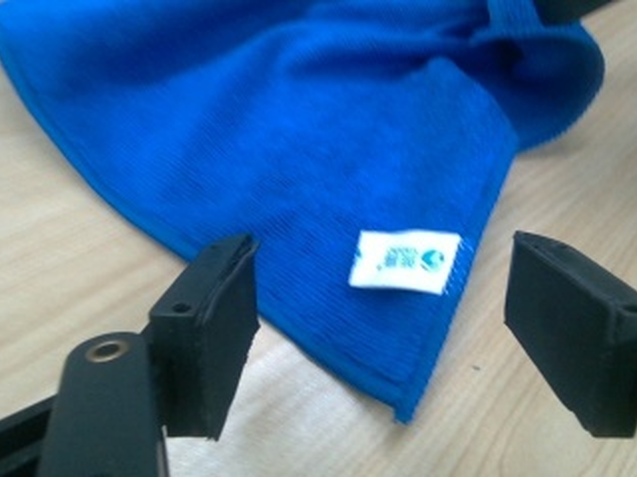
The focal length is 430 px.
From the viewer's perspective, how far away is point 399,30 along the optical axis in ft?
0.76

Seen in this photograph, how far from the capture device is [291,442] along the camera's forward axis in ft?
0.42

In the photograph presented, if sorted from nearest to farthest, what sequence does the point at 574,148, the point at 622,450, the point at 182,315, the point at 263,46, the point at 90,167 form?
the point at 182,315 < the point at 622,450 < the point at 90,167 < the point at 574,148 < the point at 263,46

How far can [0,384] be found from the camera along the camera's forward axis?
0.14m

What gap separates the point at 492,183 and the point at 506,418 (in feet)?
0.27

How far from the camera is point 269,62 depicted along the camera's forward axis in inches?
8.86

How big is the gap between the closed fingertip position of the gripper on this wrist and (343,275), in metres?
0.05

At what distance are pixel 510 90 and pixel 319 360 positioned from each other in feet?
0.53

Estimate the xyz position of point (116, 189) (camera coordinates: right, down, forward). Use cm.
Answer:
(-8.1, -2.0, 17.7)

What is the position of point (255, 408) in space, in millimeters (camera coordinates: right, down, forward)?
(-19, 53, 134)

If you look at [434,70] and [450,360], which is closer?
[450,360]

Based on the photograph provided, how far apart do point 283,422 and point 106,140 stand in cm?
14.0

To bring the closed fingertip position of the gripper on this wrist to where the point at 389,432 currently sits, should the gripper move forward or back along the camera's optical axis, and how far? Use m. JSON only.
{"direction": "forward", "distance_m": 0.018}

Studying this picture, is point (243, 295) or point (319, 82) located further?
point (319, 82)

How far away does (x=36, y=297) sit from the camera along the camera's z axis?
0.496 ft

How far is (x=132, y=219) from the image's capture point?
169 mm

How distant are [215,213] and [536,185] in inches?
5.53

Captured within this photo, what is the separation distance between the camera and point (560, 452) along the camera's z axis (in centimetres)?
12.9

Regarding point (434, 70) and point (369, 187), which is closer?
point (369, 187)

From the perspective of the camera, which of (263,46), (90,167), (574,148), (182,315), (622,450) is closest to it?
(182,315)

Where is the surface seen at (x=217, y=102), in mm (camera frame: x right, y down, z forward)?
(-47, -65, 207)

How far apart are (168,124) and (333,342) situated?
0.409 ft

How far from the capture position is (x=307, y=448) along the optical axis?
0.13m

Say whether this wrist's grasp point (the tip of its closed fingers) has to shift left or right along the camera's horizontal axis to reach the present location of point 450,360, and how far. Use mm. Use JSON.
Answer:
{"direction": "right", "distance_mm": 30}

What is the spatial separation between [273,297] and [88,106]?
12.0cm

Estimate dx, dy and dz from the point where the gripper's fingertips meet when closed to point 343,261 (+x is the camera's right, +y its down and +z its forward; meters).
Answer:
(-0.005, 0.001, 0.049)

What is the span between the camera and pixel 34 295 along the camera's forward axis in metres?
0.15
